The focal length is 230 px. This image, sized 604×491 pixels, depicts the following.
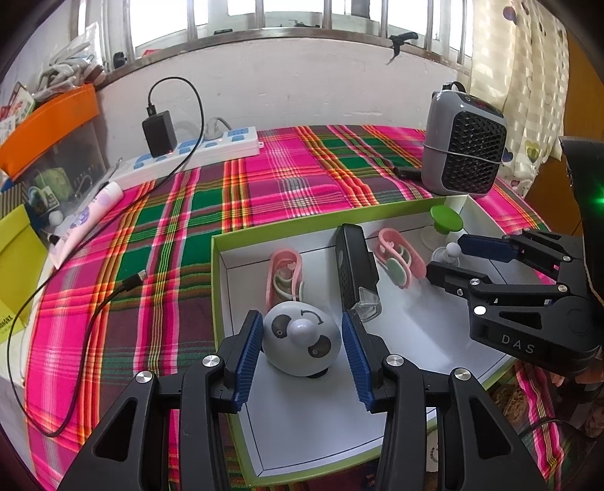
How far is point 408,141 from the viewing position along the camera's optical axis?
0.372 metres

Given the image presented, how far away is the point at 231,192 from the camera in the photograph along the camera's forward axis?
0.244 m

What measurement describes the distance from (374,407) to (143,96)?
57.2cm

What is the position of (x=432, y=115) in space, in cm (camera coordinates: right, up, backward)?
(13.9, 15.2, -18.7)

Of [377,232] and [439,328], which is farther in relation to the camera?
[377,232]

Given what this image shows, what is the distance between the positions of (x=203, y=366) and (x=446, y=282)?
0.148 meters

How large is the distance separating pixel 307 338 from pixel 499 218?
0.295 metres

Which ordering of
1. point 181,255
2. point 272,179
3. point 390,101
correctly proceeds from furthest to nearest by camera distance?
point 390,101 → point 272,179 → point 181,255

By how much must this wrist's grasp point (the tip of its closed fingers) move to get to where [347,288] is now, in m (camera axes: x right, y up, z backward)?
(0.027, 0.016, -0.006)

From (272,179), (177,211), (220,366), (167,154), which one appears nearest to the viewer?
(220,366)

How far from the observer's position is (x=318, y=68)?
0.368 meters

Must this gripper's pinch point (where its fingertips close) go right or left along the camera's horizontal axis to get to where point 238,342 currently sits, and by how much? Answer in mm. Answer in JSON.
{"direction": "left", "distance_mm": 26}

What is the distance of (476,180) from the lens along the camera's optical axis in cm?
21.0

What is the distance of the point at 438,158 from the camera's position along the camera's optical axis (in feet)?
0.672

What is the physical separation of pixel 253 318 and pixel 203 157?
0.276 m

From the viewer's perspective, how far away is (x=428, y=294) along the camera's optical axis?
154 millimetres

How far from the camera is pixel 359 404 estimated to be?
0.108 m

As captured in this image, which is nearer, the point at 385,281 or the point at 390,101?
the point at 385,281

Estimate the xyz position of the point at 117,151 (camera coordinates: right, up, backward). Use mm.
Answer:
(-420, 241, -364)

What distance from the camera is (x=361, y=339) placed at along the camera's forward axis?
9.1cm

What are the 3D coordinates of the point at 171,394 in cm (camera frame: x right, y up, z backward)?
(-4.6, -4.9, -6.2)

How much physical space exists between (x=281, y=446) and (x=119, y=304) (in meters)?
0.164

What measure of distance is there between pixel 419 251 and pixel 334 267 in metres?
0.079

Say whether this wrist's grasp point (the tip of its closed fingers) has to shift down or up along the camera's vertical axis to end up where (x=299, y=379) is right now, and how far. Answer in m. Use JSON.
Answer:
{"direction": "down", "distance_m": 0.034}

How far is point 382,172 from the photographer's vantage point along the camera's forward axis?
0.908ft

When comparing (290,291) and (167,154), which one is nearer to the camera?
(290,291)

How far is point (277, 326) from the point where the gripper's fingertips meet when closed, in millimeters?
19
